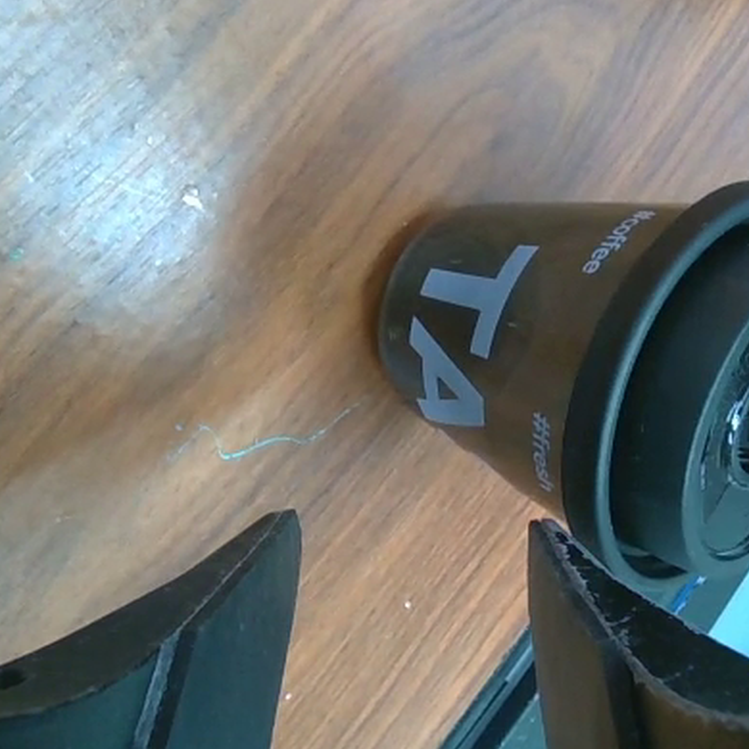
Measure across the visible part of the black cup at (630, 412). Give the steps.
True size ~ 8.3 cm
Opposite edges: (613, 203), (645, 584)
Size in pixels = sqrt((645 - 613)**2 + (584 - 203)**2) = 382 px
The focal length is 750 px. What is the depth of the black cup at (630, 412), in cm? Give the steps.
Distance from the camera = focal length * true size / size in pixels = 750 * 8.3 / 382 = 16.3 cm
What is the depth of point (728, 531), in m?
0.159
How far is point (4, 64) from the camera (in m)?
0.140
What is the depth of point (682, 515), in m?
0.140
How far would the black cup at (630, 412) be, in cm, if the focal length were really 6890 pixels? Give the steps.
Distance from the camera = focal length * true size / size in pixels = 6890 * 8.3 / 382 = 149.7 cm
